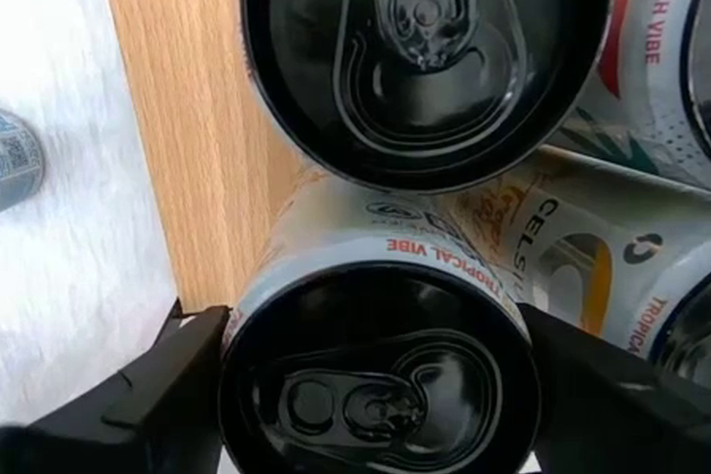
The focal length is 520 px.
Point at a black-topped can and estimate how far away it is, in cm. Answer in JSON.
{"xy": [422, 62], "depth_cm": 7.8}
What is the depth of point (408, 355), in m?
0.085
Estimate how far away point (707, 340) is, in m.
0.097
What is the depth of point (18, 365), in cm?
31.3
